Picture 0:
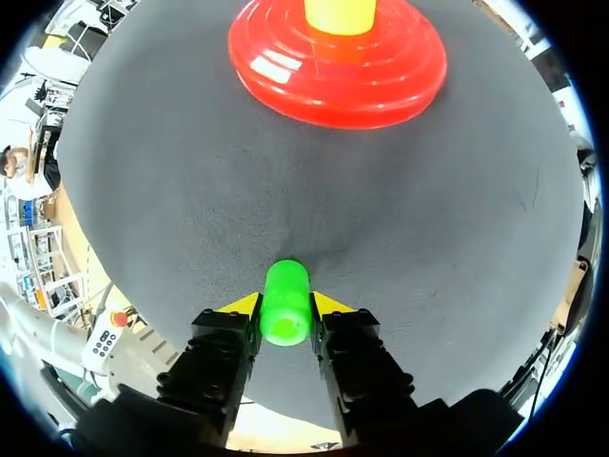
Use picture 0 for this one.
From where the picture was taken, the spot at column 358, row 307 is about 128 millimetres away.
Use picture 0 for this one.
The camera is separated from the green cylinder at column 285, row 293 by 89 millimetres.
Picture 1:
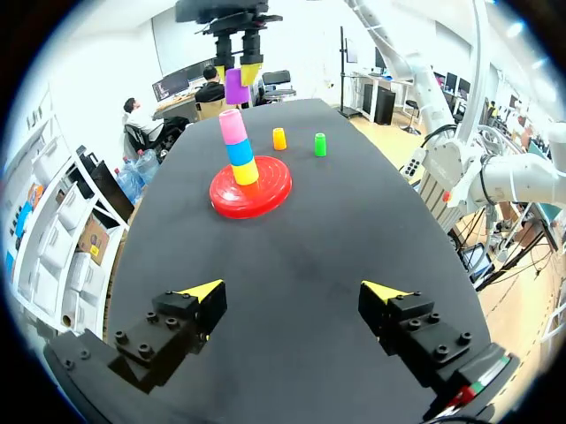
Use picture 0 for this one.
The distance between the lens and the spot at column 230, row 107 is 126 millimetres.
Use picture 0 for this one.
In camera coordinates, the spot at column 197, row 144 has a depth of 134 millimetres.
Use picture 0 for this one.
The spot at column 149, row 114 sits 139 millimetres from the camera.
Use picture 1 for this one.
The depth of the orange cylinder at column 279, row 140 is 451 millimetres.
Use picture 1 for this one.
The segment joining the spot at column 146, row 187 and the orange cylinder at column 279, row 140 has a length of 1825 millimetres.
